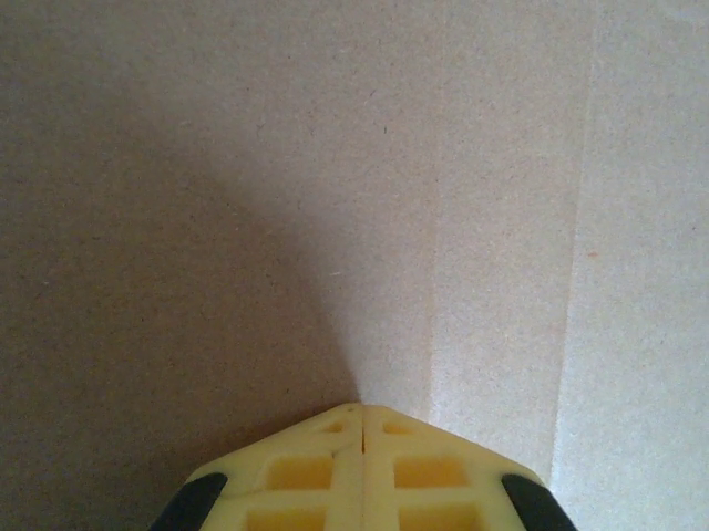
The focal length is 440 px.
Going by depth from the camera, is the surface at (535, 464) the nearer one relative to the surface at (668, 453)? yep
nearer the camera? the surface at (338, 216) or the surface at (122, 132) the surface at (122, 132)
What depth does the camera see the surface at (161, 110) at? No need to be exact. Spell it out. three inches
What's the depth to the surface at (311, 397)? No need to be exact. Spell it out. four inches
